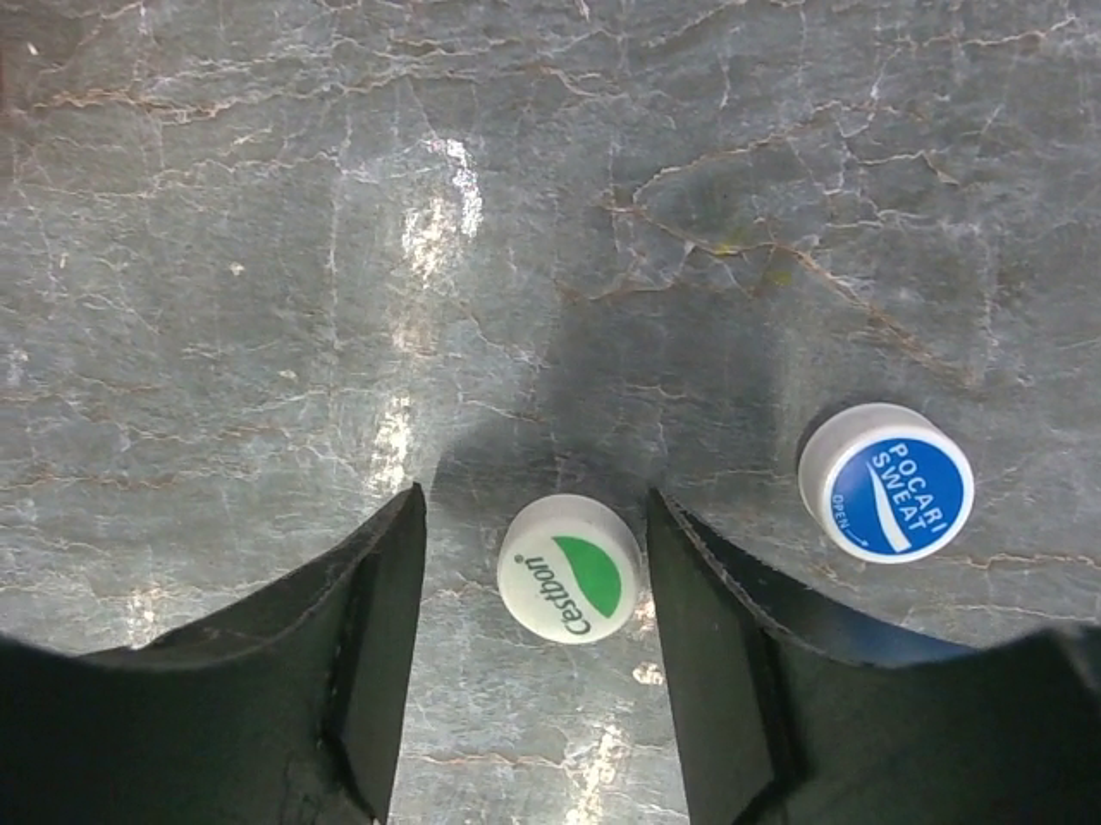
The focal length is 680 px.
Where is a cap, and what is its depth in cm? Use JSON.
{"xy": [885, 482], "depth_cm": 12.9}
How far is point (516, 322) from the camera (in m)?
0.146
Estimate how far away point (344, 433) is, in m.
0.159
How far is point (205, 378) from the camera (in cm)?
16.0
